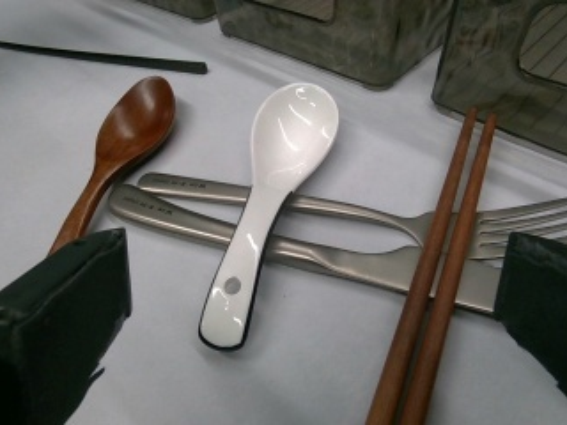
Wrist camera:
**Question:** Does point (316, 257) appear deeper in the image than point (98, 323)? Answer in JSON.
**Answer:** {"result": true}

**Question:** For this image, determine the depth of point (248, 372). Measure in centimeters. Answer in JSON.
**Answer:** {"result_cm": 12.7}

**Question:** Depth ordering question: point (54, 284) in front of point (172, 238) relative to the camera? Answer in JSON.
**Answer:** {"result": true}

